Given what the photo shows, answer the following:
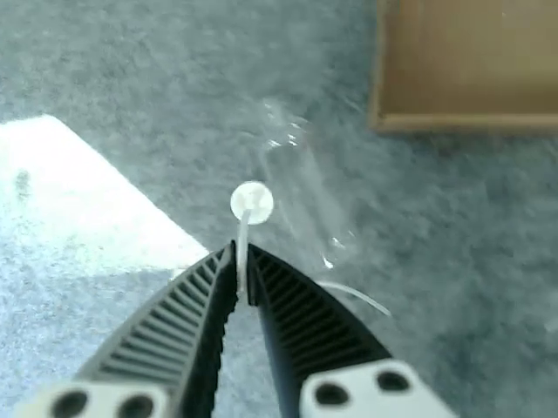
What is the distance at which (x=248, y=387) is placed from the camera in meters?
0.279

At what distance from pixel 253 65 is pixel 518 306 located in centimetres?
23.0

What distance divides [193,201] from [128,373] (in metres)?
0.191

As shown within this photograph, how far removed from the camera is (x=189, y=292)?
0.107m

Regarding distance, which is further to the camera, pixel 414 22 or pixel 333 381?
pixel 414 22

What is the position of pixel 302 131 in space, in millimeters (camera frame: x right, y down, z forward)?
(16, -52, 254)

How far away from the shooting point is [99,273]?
281mm

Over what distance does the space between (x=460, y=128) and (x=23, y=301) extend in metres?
0.324

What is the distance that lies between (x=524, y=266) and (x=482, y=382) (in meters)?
0.082

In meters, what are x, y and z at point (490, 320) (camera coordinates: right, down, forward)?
(0.138, 0.070, 0.256)

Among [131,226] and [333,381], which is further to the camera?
[131,226]

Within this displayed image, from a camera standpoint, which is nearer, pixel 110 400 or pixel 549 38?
pixel 110 400

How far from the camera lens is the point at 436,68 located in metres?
0.246

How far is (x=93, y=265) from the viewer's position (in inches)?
11.07

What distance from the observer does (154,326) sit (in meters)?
0.094

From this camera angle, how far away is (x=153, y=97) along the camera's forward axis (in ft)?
0.867

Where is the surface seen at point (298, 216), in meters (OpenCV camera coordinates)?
(0.014, 0.003, 0.261)

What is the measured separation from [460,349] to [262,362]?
13.3cm

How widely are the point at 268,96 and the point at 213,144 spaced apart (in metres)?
0.048

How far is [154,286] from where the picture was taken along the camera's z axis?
0.909ft

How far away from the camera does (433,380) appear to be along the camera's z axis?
10.41 inches
